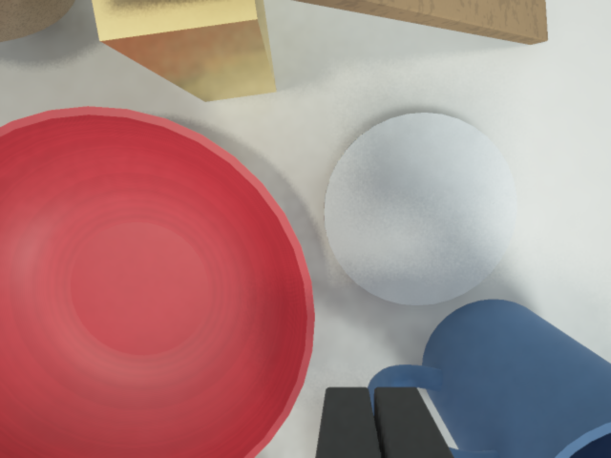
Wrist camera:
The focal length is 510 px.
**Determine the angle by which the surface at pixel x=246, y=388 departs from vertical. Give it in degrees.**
37°

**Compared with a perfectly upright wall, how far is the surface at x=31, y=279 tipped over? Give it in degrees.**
57°

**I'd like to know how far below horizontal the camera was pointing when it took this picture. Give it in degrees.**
81°

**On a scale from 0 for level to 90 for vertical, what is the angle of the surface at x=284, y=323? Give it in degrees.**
56°

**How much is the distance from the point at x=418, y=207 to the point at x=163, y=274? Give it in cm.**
12.3 cm

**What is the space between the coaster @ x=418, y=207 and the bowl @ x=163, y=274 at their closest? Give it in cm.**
3.0 cm

